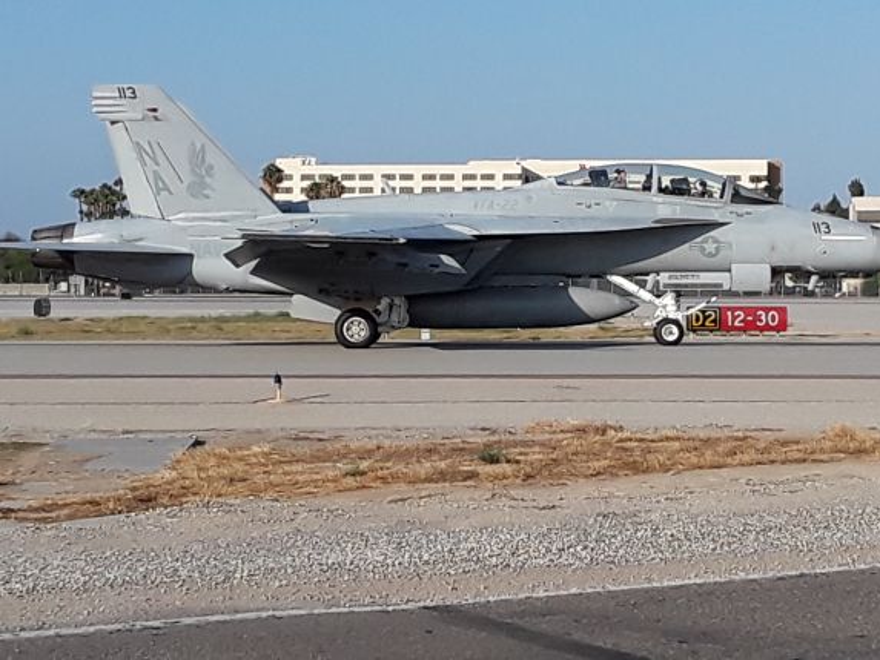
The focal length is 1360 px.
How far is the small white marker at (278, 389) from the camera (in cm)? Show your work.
Edge pixels: (277, 372), (277, 402)
Physical size across the view: about 36.5 cm
Apparent size = 402 - 372 = 30 px
Distance from the camera = focal length * physical size / apparent size = 1360 * 36.5 / 30 = 1654.7 cm
